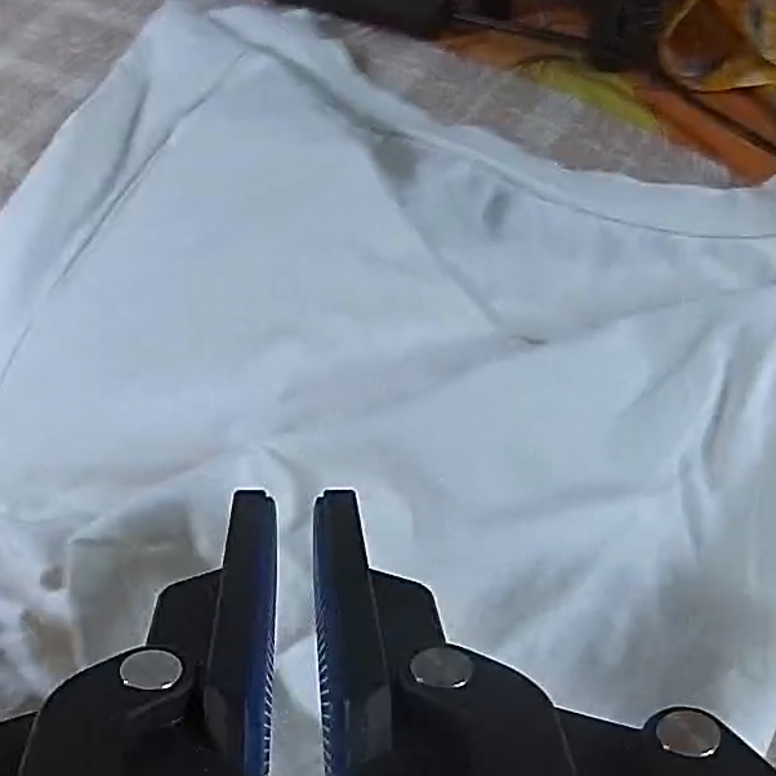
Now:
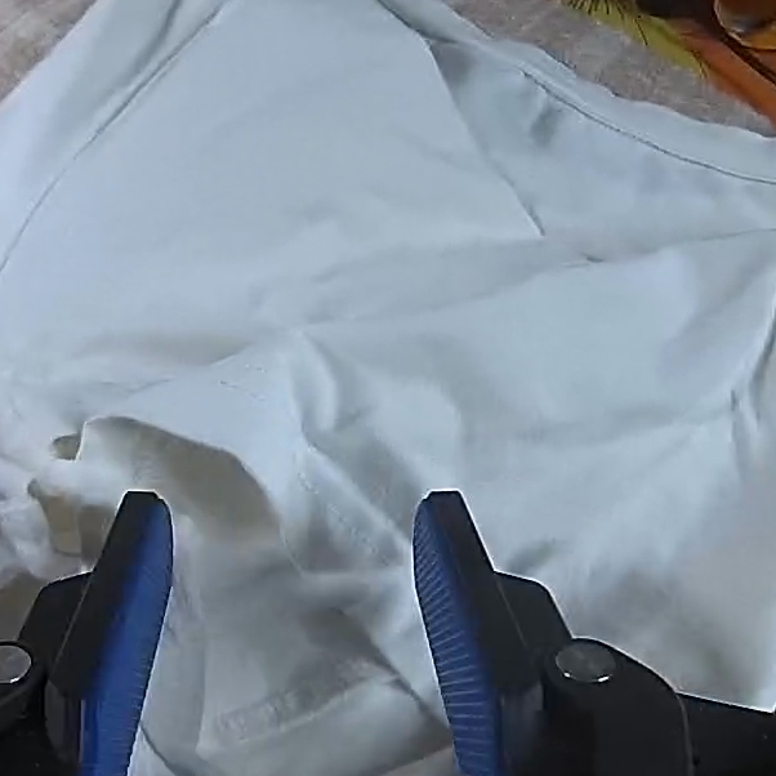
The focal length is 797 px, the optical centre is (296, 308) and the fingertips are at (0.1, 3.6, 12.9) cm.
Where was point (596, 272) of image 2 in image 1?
[543, 355]
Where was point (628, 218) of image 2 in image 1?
[582, 296]
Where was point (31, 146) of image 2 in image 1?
[10, 281]
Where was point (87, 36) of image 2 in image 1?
[53, 166]
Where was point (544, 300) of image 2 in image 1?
[491, 389]
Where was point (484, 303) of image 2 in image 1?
[431, 399]
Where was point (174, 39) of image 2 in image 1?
[134, 163]
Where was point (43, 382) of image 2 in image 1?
[36, 516]
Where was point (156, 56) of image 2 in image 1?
[118, 181]
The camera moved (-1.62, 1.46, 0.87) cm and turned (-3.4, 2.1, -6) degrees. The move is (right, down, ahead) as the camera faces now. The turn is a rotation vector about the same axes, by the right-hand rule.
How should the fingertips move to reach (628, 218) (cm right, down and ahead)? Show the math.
Same point in image 1: (582, 296)
Lens distortion: too large to triangulate
Depth by eye ≈ 17.6 cm
Right of the camera ≈ 7.8 cm
Down from the camera ≈ -2.1 cm
Offset = (right, down, depth) − fingertips = (7.8, -2.1, 17.6) − (0.1, 3.6, 12.9) = (7.7, -5.7, 4.7) cm
Is that point where the fingertips would close? no
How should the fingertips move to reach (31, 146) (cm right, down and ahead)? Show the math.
Same point in image 1: (10, 281)
Lens distortion: too large to triangulate
Depth by eye ≈ 19.8 cm
Right of the camera ≈ -7.0 cm
Down from the camera ≈ -4.2 cm
Offset = (right, down, depth) − fingertips = (-7.0, -4.2, 19.8) − (0.1, 3.6, 12.9) = (-7.1, -7.8, 6.9) cm
Is that point where the fingertips would close? no
